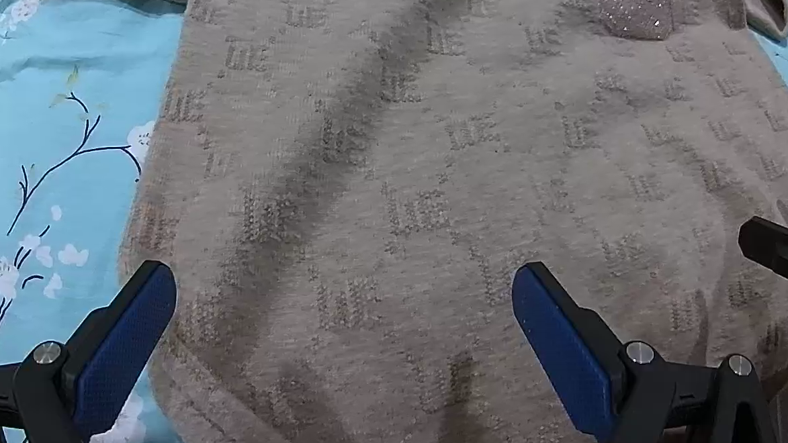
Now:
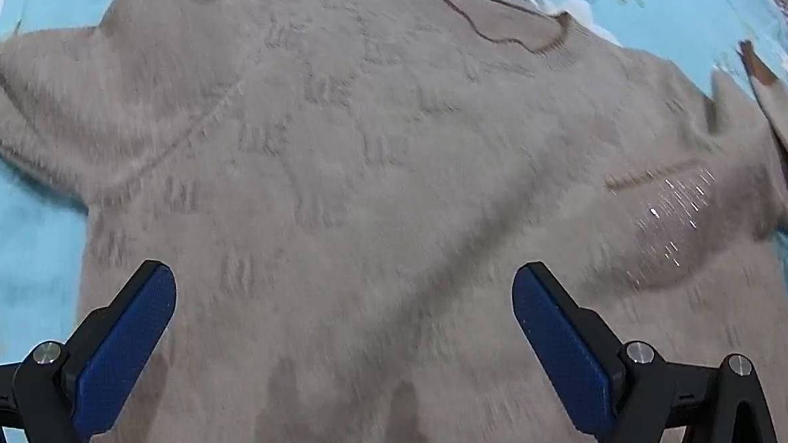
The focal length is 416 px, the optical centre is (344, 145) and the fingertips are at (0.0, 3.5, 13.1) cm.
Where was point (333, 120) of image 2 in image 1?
out of view
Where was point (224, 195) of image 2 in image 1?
out of view
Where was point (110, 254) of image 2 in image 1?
[205, 16]
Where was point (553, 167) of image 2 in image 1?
out of view
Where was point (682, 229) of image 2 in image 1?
out of view
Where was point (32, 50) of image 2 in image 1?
out of view
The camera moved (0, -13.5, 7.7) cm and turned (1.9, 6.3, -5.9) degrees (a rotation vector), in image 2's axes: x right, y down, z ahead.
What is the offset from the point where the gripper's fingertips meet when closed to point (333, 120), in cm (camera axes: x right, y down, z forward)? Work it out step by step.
Same point in image 1: out of view, so can't triangulate
Estimated depth ≈ 22.6 cm
Right of the camera = (x − centre x) × depth / focal length = (333 − 344) × 22.6 / 416 = -0.6 cm
Down from the camera = (y − centre y) × depth / focal length = (120 − 145) × 22.6 / 416 = -1.4 cm
Offset = (right, down, depth) − fingertips = (-0.6, -1.4, 22.6) − (0.0, 3.5, 13.1) = (-0.6, -4.9, 9.5) cm
Between the fingers? no
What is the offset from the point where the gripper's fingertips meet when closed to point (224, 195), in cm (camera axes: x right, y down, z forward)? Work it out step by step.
Same point in image 1: out of view, so can't triangulate
Estimated depth ≈ 19.9 cm
Right of the camera ≈ -6.0 cm
Down from the camera ≈ 2.5 cm
Offset = (right, down, depth) − fingertips = (-6.0, 2.5, 19.9) − (0.0, 3.5, 13.1) = (-6.0, -1.0, 6.8) cm
Between the fingers? no
